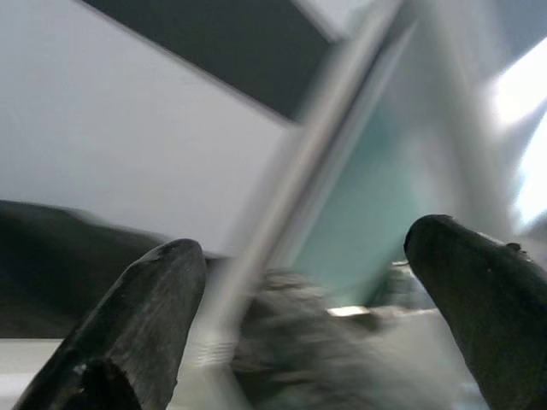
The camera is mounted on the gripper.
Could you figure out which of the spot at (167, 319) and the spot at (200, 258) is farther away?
The spot at (200, 258)
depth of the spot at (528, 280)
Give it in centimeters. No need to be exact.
About 6 centimetres
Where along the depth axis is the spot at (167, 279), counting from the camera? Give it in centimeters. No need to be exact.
About 7 centimetres
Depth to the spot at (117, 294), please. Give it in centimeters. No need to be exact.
About 7 centimetres
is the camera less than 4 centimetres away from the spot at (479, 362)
No
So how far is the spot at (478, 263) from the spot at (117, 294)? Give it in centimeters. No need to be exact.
About 7 centimetres
